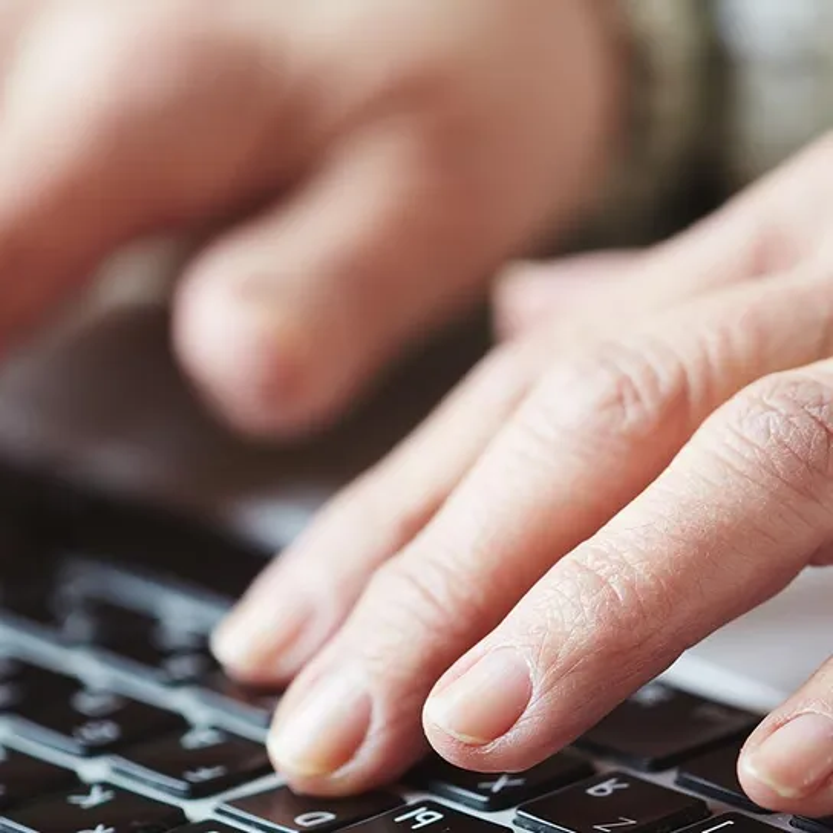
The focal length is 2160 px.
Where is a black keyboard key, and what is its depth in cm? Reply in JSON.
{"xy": [665, 728], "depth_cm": 24.2}
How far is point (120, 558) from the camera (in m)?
0.315
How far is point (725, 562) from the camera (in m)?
0.226
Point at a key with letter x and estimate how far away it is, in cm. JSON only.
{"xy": [499, 783], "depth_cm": 22.8}
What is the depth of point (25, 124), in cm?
34.6
